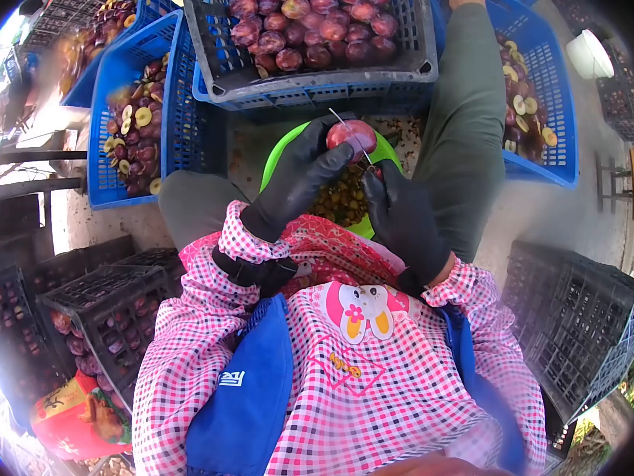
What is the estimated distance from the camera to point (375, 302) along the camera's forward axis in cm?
28.1

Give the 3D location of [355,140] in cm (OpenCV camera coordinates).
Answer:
(4.1, -10.0, 23.6)

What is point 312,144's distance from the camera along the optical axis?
251 mm

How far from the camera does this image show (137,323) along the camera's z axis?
1.362 feet

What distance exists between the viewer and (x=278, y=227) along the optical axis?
11.54 inches

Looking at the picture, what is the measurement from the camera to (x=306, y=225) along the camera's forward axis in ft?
1.460

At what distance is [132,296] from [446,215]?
0.605 metres

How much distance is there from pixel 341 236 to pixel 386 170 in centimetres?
19.6

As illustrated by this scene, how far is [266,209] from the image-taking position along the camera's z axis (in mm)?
266

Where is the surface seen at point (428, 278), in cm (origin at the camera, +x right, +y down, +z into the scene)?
(13.4, 4.8, 26.9)

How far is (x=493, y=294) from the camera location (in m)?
0.265

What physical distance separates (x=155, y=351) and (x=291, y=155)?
0.896 ft

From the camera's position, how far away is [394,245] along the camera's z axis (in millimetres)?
261

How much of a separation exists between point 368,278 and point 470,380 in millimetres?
203

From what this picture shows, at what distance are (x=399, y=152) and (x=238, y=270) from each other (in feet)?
1.883

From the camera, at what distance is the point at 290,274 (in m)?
0.326

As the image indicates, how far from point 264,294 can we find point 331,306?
0.362 feet

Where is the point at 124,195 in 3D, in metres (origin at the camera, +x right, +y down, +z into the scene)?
(-0.638, -0.147, 0.616)
